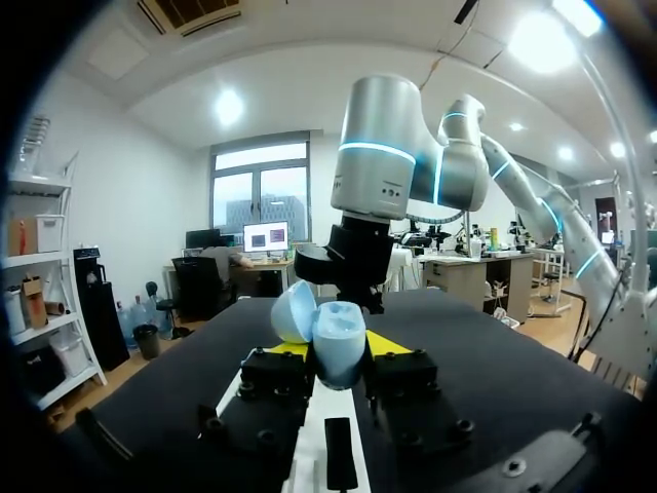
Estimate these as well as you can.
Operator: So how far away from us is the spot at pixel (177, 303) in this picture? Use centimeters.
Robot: 151.9
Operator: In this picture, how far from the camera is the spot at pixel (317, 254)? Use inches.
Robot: 10.2
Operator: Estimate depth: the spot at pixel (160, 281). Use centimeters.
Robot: 187.7
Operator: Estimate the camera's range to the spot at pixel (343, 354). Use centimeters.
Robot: 10.0
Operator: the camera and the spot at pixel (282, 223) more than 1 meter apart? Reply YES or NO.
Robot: YES
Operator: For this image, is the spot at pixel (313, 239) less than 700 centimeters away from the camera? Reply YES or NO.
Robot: YES
